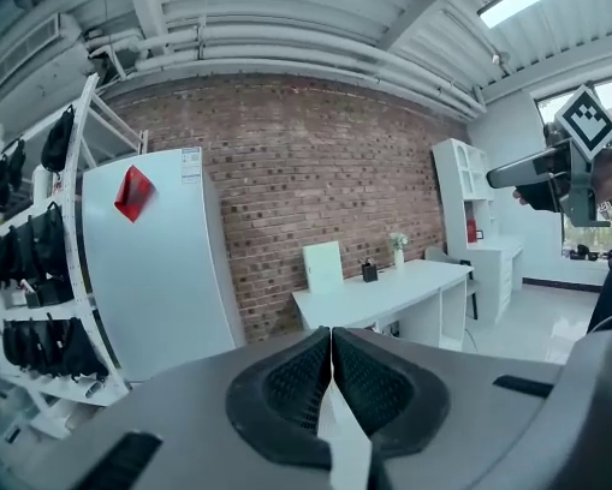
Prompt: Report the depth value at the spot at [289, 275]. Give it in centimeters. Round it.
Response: 128 cm

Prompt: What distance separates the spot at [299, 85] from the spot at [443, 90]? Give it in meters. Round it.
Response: 1.81 m

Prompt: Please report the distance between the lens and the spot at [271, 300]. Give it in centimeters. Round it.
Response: 125 cm

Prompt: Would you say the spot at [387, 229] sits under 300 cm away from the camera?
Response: yep

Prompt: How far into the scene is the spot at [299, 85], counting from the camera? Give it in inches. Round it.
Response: 48 in

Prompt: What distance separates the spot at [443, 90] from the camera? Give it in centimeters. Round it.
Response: 142 cm

